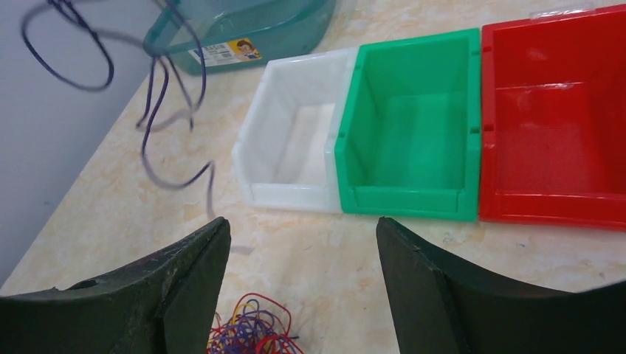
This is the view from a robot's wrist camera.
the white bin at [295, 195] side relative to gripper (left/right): left
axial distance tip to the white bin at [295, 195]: 0.123 m
